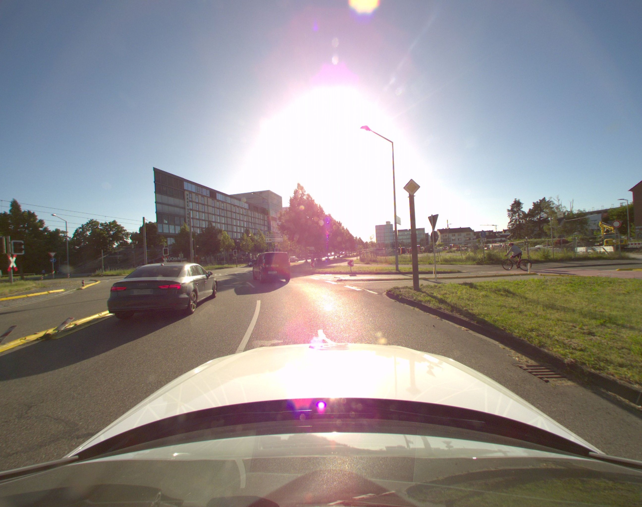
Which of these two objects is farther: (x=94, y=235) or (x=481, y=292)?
(x=94, y=235)

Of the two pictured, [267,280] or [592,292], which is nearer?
[592,292]

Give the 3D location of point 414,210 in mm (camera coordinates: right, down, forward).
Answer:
(3097, -1433, 8341)

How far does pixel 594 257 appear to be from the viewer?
1833cm

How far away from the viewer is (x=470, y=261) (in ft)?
69.4

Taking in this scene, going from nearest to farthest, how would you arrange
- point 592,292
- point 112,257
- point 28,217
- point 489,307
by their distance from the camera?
point 489,307
point 592,292
point 28,217
point 112,257

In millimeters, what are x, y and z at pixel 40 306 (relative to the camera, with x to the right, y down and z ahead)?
(-10047, 1900, 8451)

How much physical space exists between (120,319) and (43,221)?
56.7 metres

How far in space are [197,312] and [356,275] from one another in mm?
11709

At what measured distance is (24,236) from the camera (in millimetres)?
37997

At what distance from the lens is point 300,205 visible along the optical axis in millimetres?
42831

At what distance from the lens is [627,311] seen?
15.3ft

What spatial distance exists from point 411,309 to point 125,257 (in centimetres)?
8410

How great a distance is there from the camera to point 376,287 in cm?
1039

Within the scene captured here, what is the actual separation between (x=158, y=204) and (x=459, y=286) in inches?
3288

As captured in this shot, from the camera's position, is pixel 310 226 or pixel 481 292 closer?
pixel 481 292

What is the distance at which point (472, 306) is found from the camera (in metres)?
5.78

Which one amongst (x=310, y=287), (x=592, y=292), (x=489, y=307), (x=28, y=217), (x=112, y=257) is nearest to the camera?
(x=489, y=307)

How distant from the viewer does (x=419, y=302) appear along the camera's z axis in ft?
21.6

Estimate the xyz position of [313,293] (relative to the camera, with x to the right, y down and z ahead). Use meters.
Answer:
(-0.47, 1.58, 9.22)

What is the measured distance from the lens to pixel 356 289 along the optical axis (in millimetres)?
10300

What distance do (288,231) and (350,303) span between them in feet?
114

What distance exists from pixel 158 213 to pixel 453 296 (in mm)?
83049
